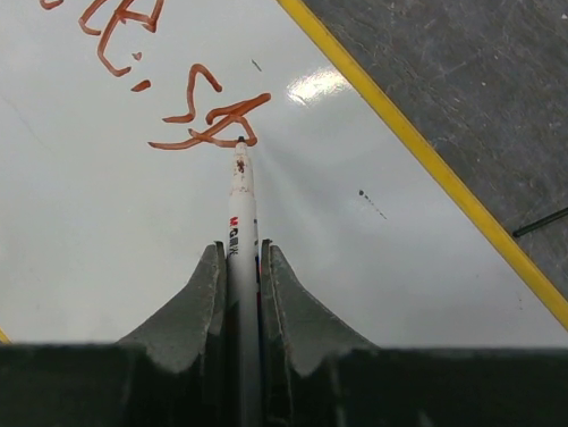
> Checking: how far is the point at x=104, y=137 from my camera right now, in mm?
224 millimeters.
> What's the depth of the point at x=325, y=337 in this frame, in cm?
8.0 centimeters.
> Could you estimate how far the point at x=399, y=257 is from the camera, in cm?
19.5 centimeters.
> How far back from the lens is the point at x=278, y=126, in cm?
19.3 centimeters.
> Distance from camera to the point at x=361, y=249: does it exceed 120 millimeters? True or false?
True.
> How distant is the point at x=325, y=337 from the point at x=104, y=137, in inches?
7.1 inches.
